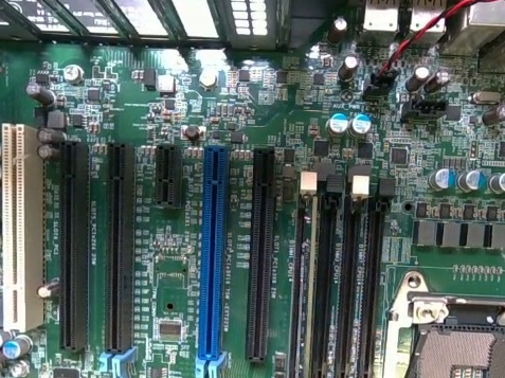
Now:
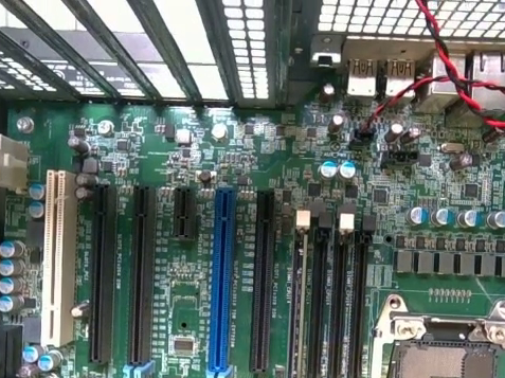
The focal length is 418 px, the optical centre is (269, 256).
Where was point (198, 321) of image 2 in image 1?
[186, 302]
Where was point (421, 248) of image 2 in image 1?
[446, 217]
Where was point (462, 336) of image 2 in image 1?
[490, 319]
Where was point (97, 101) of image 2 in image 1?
[63, 40]
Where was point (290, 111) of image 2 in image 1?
[293, 54]
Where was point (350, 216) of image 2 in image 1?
[365, 179]
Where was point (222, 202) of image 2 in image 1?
[212, 163]
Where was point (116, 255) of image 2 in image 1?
[91, 226]
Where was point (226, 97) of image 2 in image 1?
[216, 35]
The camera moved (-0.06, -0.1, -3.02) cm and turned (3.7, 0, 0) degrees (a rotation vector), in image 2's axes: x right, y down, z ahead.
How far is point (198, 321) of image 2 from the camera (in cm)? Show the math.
Match in image 1: (186, 302)
Lens distortion: small
Without the rotation = (186, 302) rotated by (-3.7, 0, 0) degrees = (185, 330)
Parallax in x = 185 - 198 = -13 px
Pixels from centre = 185 - 269 = -84 px
Depth = (focal length * move right - pixels from centre * move ahead) / parallax = (418 * (-0.06) - (-84) * (-3.02)) / (-13) = (-25.08 - 253.68) / (-13) = -278.76 / (-13) = 21.4 cm
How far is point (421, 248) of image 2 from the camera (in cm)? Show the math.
Match in image 1: (446, 217)
Lens distortion: small
Without the rotation = (446, 217) rotated by (-3.7, 0, 0) degrees = (445, 244)
Parallax in x = 445 - 421 = 24 px
Pixels from centre = 445 - 269 = 176 px
Depth = (focal length * move right - pixels from centre * move ahead) / parallax = (418 * (-0.06) - 176 * (-3.02)) / 24 = (-25.08 - (-531.52)) / 24 = 506.44 / 24 = 21.1 cm
